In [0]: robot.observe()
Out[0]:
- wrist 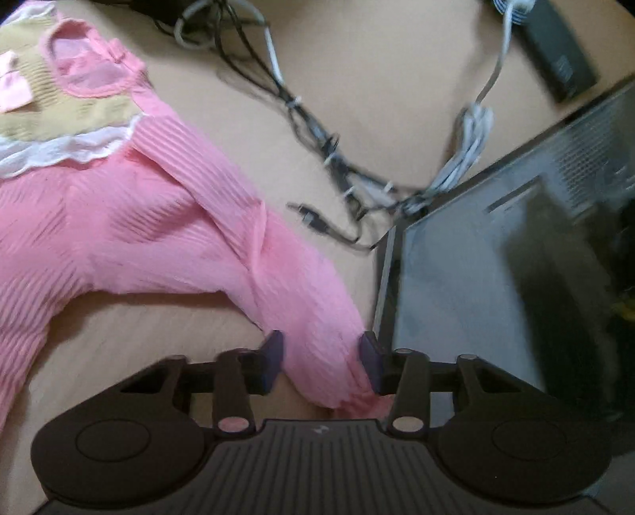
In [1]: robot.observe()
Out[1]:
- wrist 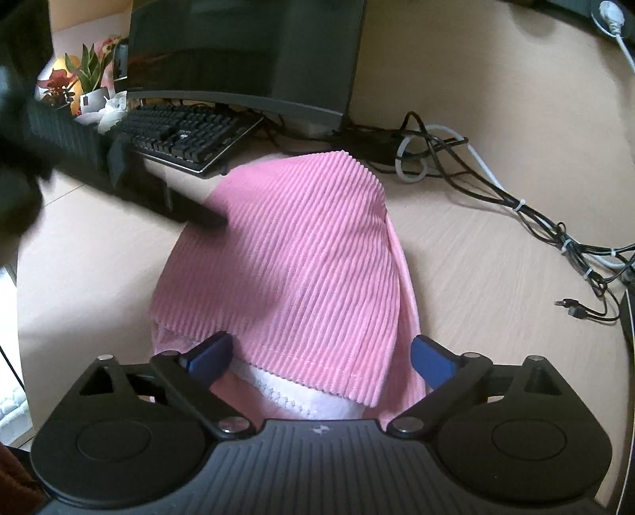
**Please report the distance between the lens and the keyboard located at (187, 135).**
40.2 centimetres

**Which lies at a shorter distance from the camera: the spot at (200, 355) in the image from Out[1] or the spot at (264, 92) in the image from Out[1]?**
the spot at (200, 355) in the image from Out[1]

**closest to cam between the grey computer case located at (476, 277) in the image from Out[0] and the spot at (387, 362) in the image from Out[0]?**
the spot at (387, 362) in the image from Out[0]

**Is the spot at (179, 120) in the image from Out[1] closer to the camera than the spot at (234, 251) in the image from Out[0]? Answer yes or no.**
no

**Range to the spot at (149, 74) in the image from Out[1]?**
45.7 centimetres

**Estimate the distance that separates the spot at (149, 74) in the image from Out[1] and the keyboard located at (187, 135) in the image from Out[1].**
27.3 centimetres

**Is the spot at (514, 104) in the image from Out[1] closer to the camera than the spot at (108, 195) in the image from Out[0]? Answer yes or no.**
no

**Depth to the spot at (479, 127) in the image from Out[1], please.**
33.4 centimetres

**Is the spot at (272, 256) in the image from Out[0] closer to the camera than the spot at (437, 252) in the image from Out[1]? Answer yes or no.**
yes

